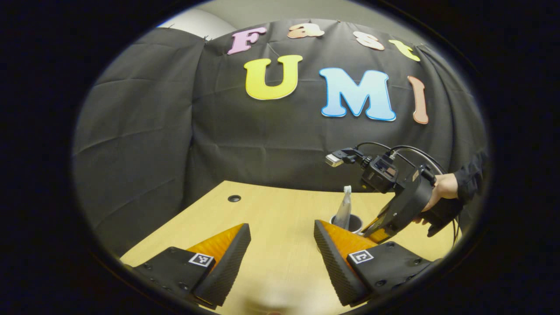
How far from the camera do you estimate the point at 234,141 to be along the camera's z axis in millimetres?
764

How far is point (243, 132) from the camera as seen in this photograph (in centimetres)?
74.3

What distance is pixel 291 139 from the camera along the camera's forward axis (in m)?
0.70

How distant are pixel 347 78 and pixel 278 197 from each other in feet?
2.56

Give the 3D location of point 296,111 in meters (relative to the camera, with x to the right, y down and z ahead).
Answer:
(0.084, -0.278, 0.670)

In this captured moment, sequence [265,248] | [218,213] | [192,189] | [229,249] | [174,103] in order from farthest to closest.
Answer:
[192,189] > [174,103] > [218,213] > [265,248] > [229,249]

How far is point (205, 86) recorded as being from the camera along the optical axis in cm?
72.6

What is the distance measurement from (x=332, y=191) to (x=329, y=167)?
0.16 metres

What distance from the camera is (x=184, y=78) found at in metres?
0.62

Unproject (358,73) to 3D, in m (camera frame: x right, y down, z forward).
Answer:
(0.435, -0.543, 0.536)

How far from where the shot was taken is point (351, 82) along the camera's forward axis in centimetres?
56.2

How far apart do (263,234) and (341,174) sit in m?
0.52

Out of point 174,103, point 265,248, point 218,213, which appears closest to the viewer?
point 265,248

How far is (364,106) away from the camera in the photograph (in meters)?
0.57

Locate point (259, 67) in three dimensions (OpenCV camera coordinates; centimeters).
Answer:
(-12.1, -62.1, 64.8)

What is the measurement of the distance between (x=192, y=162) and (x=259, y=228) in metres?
0.75

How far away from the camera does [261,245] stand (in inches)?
12.56

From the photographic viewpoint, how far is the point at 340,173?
2.238 ft

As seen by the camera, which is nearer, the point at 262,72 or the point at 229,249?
the point at 229,249

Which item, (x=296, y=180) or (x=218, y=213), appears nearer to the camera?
(x=218, y=213)

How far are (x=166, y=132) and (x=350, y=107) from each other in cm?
103.5

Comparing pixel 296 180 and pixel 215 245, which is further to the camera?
pixel 296 180

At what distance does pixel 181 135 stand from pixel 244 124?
44.2 centimetres
